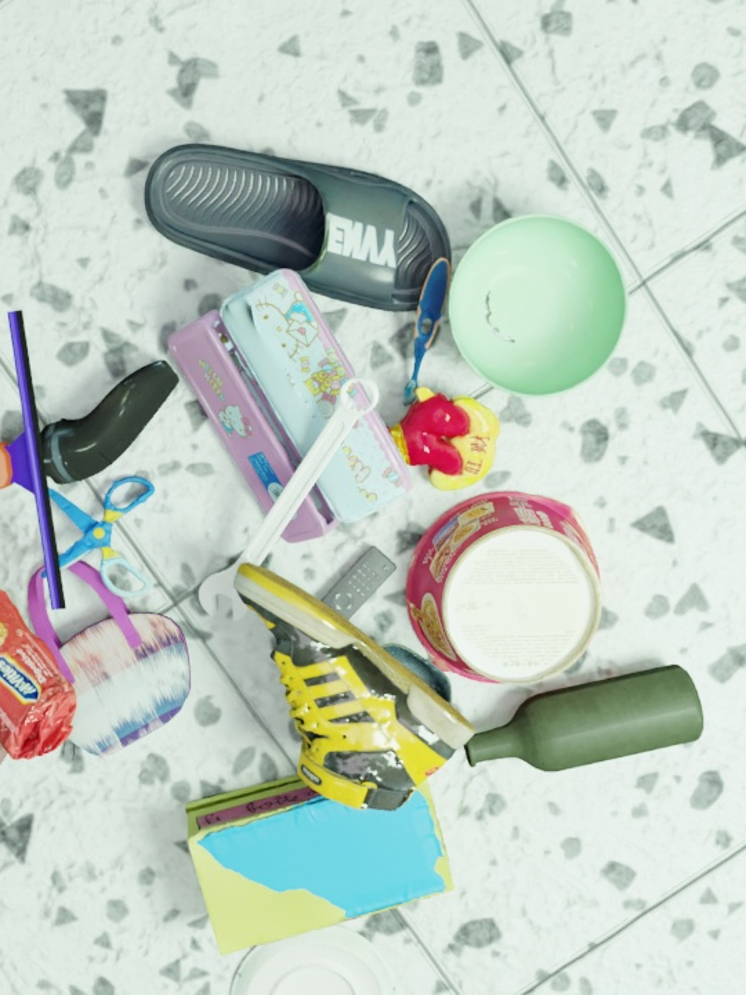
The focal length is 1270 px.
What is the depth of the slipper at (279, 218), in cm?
104.7
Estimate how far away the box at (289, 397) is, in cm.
105.4
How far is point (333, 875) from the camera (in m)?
1.090
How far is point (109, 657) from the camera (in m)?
1.069
